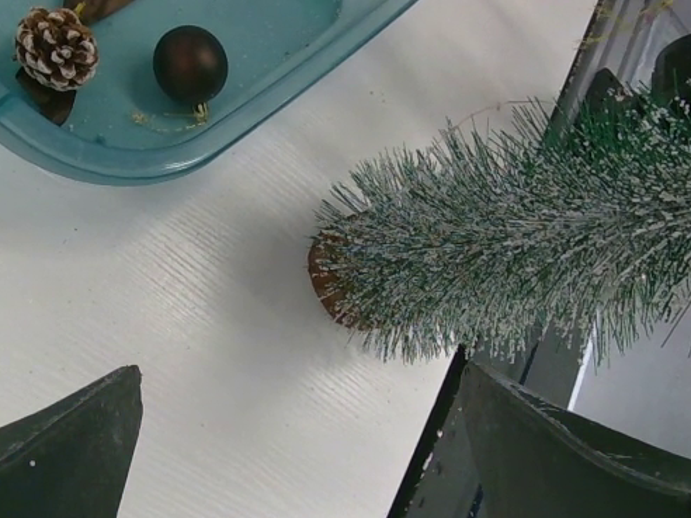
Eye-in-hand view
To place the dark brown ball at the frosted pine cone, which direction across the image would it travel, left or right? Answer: left
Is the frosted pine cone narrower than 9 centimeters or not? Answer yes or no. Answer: yes
